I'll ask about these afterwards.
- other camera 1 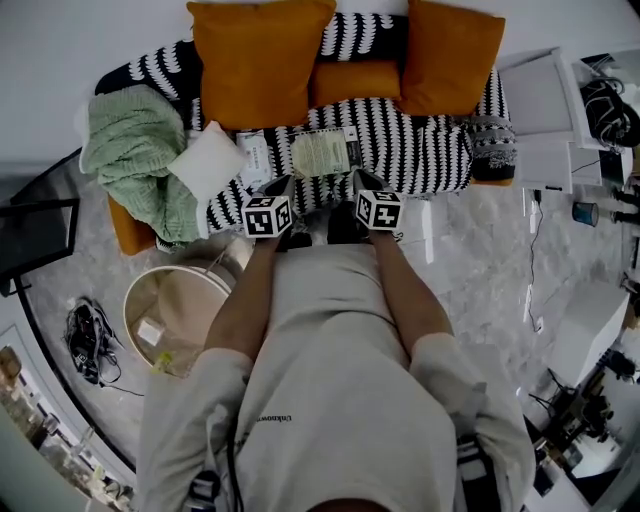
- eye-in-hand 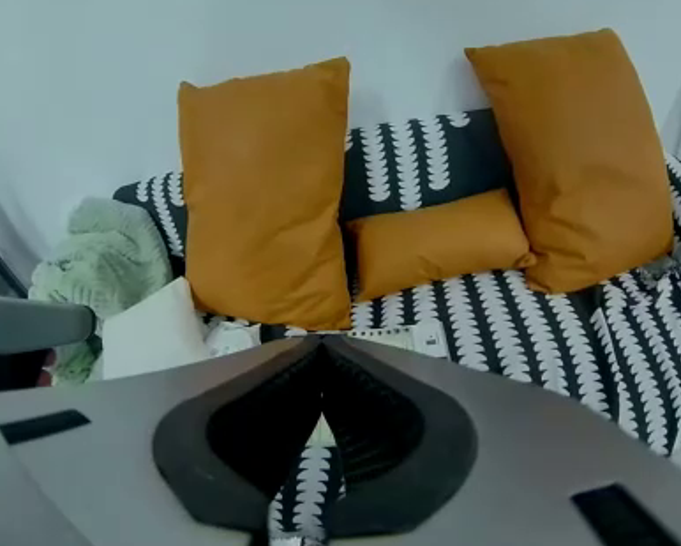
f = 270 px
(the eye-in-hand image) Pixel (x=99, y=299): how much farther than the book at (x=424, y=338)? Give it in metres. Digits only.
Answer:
0.069
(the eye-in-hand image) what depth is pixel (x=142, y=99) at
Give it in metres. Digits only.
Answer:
0.475
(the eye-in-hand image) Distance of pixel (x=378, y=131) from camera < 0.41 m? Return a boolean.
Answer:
False
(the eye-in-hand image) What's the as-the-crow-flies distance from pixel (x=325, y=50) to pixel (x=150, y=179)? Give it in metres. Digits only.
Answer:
0.607
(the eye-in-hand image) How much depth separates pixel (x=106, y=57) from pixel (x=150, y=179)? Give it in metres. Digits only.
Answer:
0.253
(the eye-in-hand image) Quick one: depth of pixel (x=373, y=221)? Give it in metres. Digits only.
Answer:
0.563
